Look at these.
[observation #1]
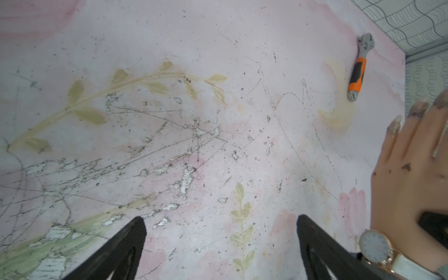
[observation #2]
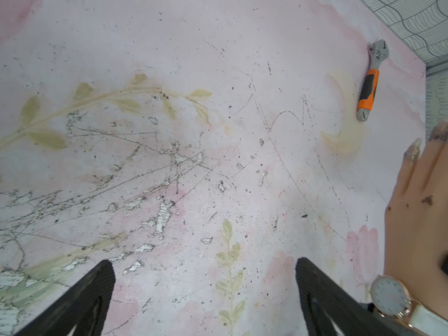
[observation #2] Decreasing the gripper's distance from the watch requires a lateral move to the right.
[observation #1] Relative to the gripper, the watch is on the right.
